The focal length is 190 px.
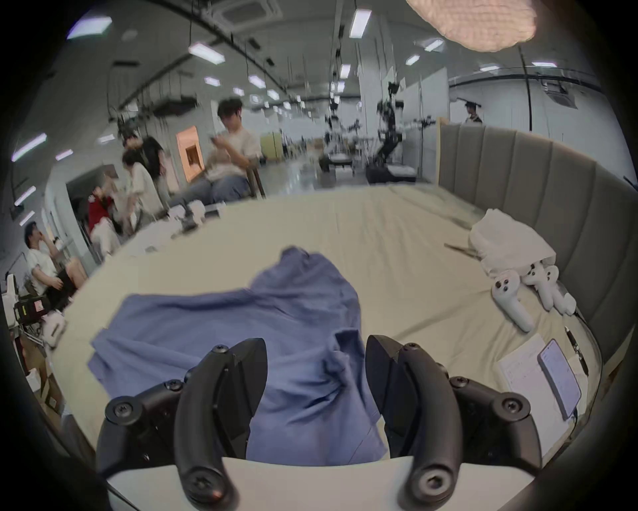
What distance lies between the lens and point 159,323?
29.9 cm

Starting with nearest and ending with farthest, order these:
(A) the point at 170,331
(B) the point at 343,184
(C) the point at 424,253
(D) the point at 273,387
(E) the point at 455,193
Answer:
(D) the point at 273,387
(A) the point at 170,331
(C) the point at 424,253
(E) the point at 455,193
(B) the point at 343,184

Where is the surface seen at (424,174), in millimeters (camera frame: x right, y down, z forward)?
(1835, -1430, 2785)

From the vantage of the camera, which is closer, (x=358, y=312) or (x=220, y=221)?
(x=358, y=312)

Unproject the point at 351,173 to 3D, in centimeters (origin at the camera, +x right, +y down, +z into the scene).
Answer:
(56.9, -147.6, 315.3)

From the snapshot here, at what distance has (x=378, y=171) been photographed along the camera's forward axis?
2224 mm

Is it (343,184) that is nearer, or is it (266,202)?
(266,202)

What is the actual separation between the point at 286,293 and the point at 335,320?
0.10 m

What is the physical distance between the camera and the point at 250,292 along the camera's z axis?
1.127ft

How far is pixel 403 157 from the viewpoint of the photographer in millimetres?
3503

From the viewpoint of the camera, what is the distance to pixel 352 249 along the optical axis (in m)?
0.47

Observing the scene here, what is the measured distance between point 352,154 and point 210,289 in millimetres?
4158

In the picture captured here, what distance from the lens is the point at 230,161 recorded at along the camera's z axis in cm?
130.2

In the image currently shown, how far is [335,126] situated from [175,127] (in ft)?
20.74

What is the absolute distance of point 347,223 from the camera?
0.58 meters

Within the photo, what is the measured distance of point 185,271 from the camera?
0.46m

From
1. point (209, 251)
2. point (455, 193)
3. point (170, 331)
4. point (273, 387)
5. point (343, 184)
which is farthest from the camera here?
point (343, 184)

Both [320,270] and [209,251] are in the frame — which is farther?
[209,251]

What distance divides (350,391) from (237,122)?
1.78 m

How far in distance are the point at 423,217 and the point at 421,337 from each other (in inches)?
17.86

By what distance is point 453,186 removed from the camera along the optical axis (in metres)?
0.73

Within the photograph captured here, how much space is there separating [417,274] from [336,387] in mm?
277

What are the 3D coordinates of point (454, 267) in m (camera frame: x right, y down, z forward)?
(0.308, 0.027, 0.360)
